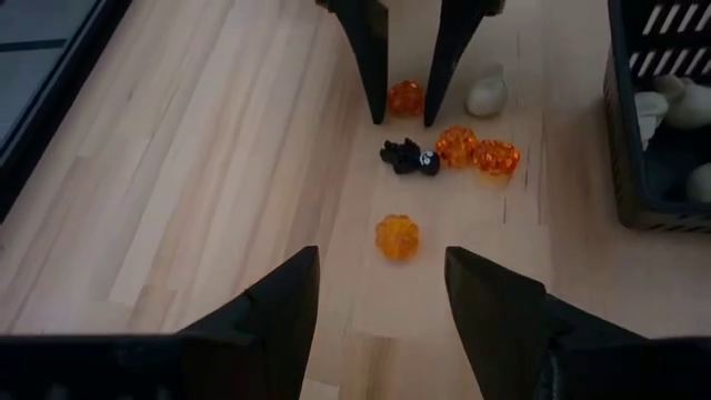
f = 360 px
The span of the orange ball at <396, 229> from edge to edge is 22 millimeters.
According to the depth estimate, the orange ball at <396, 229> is 186 millimeters from the camera.
